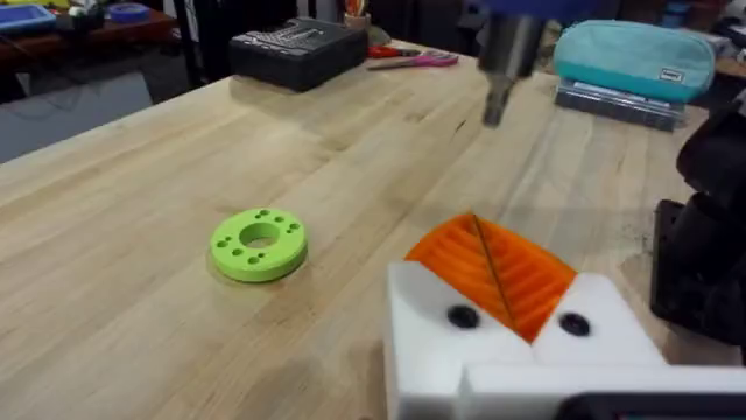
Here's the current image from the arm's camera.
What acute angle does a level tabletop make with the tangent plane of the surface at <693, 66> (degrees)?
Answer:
52°.
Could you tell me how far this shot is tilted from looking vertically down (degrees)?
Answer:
53°.
